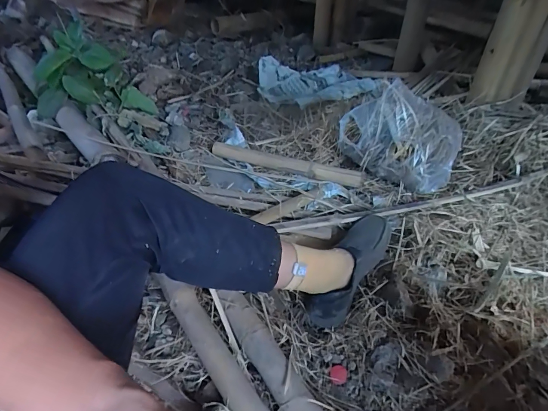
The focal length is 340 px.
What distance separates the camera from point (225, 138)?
1.107 m

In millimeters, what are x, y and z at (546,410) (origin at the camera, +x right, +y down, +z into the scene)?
(430, 324, 540)

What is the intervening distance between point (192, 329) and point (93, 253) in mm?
286

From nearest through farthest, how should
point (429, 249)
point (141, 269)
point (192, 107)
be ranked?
point (141, 269), point (429, 249), point (192, 107)

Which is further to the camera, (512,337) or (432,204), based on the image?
(432,204)

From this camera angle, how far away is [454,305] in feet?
2.263

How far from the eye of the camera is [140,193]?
42.7cm

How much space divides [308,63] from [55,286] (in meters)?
1.670

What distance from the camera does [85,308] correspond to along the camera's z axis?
0.350 m

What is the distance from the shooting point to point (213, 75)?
145.9 cm

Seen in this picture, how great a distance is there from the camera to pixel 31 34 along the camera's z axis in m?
1.706

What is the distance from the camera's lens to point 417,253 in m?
0.768

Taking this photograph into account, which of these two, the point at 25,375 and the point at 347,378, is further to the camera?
the point at 347,378

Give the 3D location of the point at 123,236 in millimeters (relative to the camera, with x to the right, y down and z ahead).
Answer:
(-175, 36, 396)

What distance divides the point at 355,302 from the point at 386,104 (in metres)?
0.482

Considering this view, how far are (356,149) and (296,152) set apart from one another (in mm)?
203

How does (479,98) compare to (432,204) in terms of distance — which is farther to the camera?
(479,98)

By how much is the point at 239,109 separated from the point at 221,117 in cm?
16.0

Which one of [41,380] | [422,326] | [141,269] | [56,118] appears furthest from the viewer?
[56,118]

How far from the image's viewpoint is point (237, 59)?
166.3cm

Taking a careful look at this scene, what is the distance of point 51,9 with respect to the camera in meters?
1.765

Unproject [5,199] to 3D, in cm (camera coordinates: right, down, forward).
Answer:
(-58.4, -1.4, 74.5)

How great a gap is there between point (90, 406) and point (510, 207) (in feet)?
3.034
